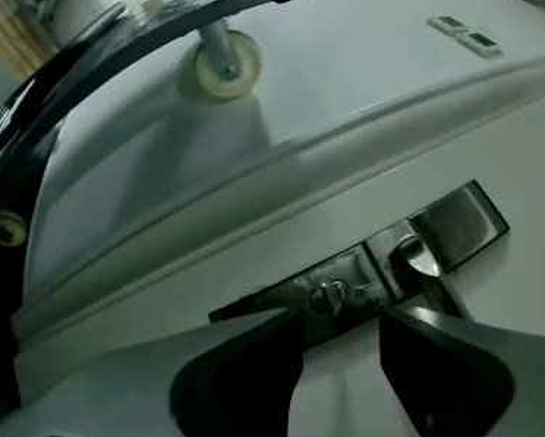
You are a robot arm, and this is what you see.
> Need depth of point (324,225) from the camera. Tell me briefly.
Roughly 9 inches.
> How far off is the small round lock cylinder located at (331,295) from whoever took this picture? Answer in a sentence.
The depth is 7 inches.
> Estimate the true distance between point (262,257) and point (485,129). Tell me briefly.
Looks like 13 inches.
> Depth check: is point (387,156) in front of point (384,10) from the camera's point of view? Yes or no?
yes
